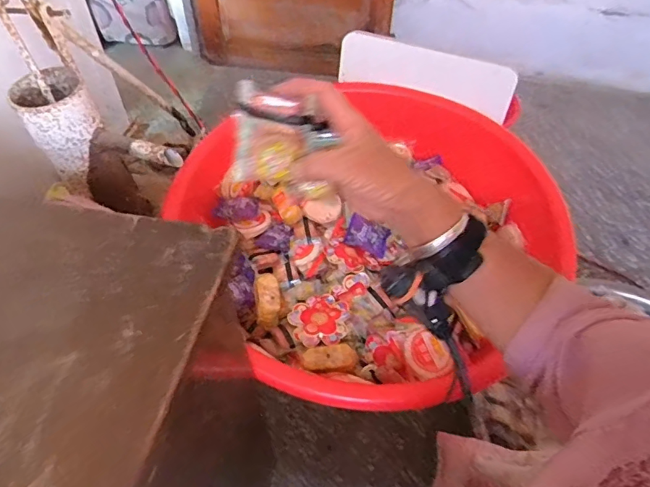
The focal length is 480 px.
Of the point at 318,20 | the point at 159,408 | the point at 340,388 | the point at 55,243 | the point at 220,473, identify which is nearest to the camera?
the point at 159,408

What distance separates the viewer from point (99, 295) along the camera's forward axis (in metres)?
0.369

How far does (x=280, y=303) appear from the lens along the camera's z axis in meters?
0.784

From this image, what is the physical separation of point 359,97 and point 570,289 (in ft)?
2.224

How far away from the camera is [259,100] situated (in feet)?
1.347

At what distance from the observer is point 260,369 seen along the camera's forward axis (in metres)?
0.599

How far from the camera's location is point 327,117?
423 millimetres

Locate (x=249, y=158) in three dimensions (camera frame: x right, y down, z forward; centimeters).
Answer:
(-6.6, -7.5, 41.9)

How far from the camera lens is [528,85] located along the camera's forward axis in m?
1.737

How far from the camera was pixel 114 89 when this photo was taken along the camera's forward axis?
121.3 cm

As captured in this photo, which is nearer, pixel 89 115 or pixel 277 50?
pixel 89 115

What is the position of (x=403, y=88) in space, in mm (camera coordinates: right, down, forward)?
(154, -307, 943)

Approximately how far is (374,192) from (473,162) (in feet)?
1.780

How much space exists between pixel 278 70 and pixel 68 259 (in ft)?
5.608

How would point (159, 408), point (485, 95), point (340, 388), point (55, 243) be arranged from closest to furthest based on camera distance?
point (159, 408), point (55, 243), point (340, 388), point (485, 95)

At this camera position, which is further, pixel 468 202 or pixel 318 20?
pixel 318 20

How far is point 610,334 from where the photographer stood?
1.218ft

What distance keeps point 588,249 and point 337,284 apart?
845 mm

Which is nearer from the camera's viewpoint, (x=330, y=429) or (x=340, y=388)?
(x=340, y=388)

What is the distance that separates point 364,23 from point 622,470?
171.2cm

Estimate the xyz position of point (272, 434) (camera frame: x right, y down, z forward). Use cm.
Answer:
(-11.0, 40.1, 100.5)

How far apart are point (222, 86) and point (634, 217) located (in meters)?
1.546

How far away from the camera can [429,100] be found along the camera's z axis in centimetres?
91.9
